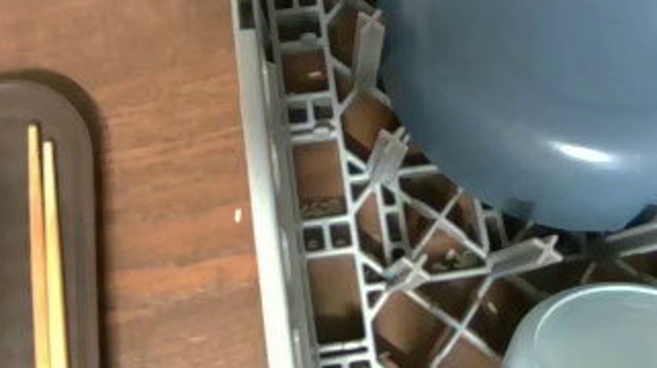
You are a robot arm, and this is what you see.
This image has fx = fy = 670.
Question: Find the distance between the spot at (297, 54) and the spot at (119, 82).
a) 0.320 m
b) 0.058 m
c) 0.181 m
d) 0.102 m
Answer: d

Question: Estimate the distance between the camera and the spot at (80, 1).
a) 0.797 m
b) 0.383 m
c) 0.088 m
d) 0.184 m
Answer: b

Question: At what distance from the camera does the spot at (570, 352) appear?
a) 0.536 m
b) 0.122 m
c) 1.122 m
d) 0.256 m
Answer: d

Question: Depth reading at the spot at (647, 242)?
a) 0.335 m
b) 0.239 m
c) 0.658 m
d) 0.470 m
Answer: a

